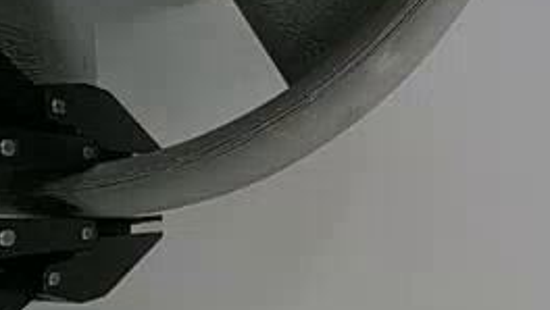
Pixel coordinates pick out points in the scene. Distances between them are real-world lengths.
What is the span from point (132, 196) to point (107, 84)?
0.174m

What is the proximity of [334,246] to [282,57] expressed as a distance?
0.131m

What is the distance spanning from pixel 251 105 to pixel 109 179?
0.148 m

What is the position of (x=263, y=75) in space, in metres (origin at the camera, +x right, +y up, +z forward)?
(-0.005, 0.043, 0.257)

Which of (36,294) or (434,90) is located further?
(434,90)

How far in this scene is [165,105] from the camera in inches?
10.48

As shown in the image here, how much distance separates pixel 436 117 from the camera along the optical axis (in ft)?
0.773

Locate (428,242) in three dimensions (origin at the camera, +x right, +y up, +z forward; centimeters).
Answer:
(8.2, -4.7, 22.9)

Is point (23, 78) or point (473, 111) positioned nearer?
point (23, 78)

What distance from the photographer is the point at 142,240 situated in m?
0.134

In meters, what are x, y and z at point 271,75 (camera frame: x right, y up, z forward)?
(-0.001, 0.043, 0.256)

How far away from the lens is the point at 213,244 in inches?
9.94

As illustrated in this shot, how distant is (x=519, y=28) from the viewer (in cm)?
23.2

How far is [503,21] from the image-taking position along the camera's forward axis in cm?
23.4

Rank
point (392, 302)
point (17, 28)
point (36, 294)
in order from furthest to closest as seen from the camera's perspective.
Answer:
1. point (392, 302)
2. point (17, 28)
3. point (36, 294)

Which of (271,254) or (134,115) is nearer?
(271,254)

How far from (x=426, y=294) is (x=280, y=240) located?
8.4cm

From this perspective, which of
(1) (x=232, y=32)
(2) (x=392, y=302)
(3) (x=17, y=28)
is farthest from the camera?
(1) (x=232, y=32)

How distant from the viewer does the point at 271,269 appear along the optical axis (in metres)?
0.244

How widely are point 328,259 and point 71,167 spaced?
15.4 centimetres

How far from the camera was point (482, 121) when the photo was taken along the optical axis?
23.0 centimetres

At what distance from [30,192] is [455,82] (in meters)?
0.201

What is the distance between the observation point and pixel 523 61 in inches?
9.03
